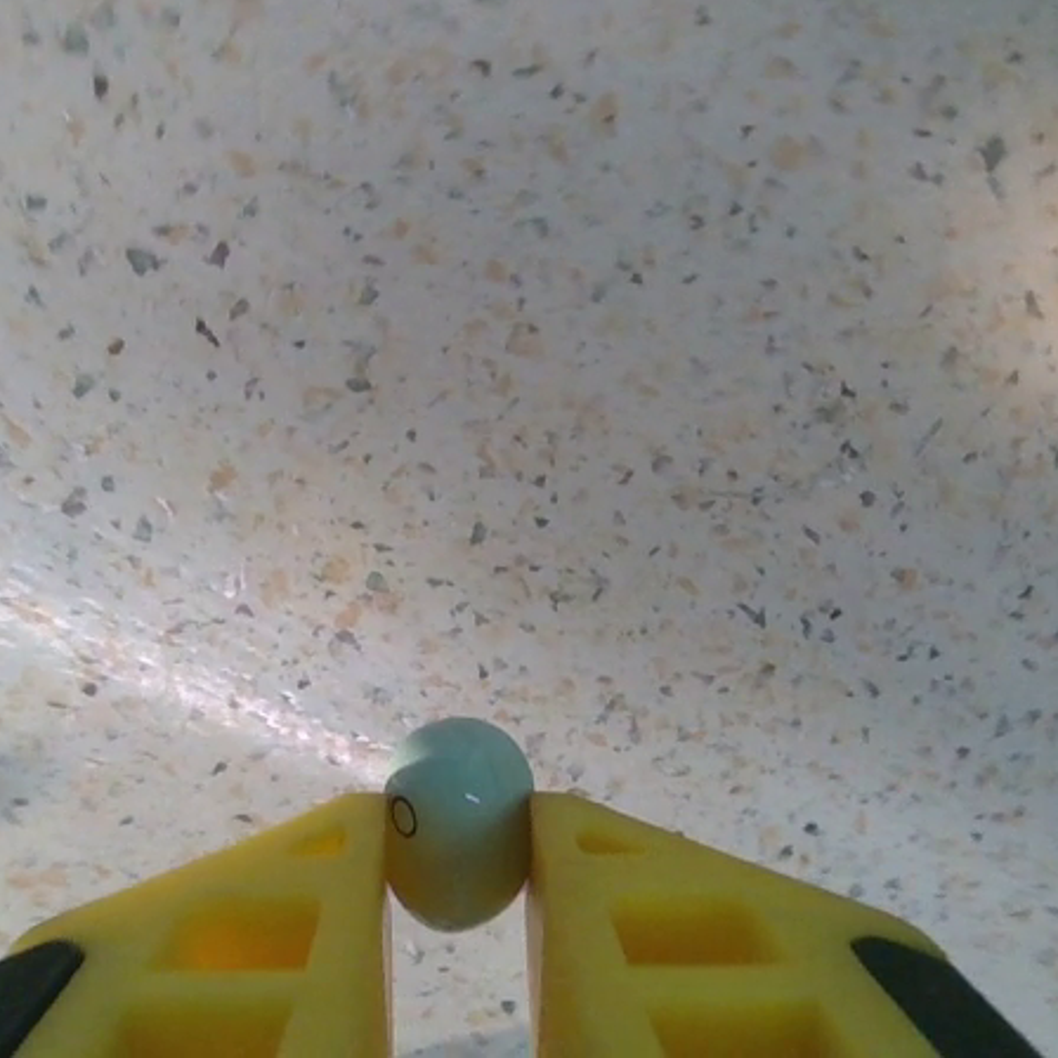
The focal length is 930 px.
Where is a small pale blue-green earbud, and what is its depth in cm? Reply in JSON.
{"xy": [461, 780], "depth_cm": 8.7}
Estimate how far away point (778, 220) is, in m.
0.120
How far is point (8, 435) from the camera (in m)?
0.123
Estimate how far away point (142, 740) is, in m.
0.135
